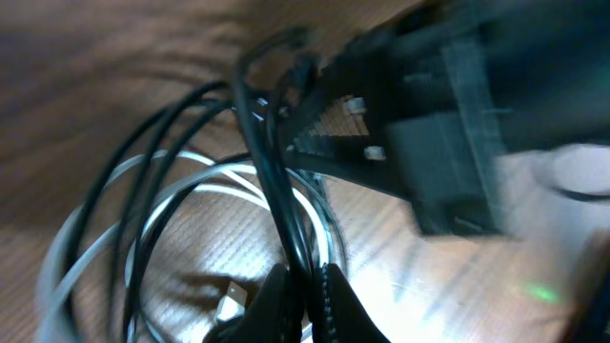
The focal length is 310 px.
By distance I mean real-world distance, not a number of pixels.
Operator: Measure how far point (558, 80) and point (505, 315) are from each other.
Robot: 24.7 centimetres.
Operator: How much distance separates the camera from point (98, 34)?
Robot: 16.0 centimetres.
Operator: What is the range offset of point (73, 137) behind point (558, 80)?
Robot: 7.4 centimetres.
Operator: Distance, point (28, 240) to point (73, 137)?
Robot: 5.3 centimetres.
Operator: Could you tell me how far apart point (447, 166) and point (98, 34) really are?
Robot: 18.1 centimetres.
